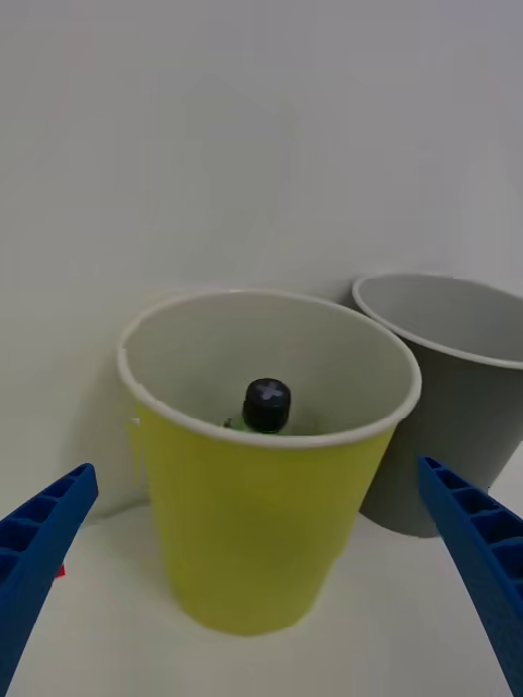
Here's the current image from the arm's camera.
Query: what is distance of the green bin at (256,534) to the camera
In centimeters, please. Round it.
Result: 27 cm
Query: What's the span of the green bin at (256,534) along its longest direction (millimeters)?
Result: 254 mm
